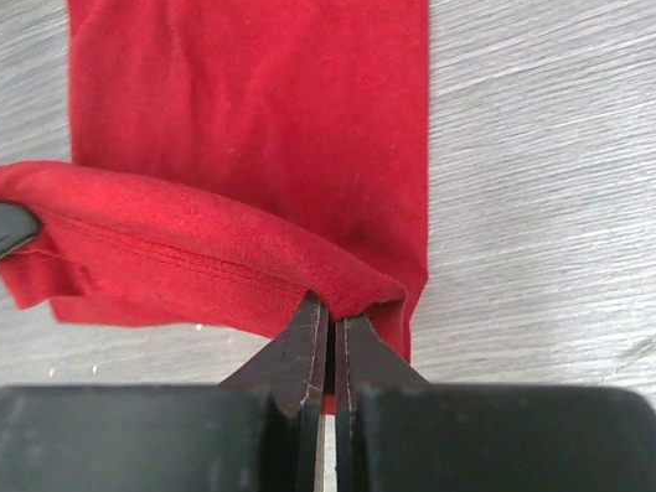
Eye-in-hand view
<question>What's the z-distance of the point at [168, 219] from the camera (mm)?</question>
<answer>175</answer>
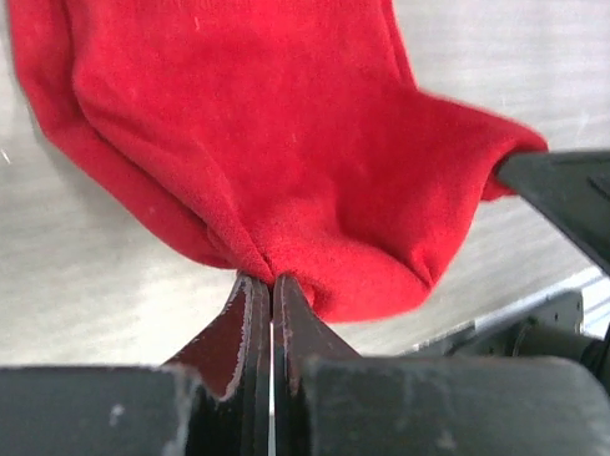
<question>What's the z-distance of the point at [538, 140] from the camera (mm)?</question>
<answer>219</answer>
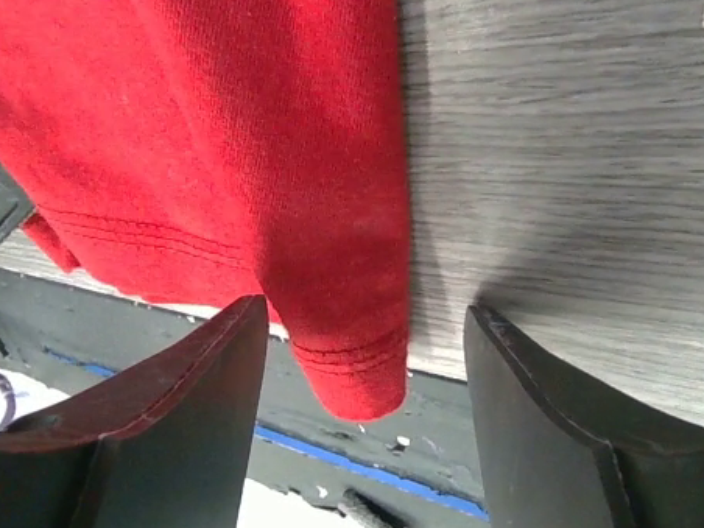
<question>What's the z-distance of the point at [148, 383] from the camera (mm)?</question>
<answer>91</answer>
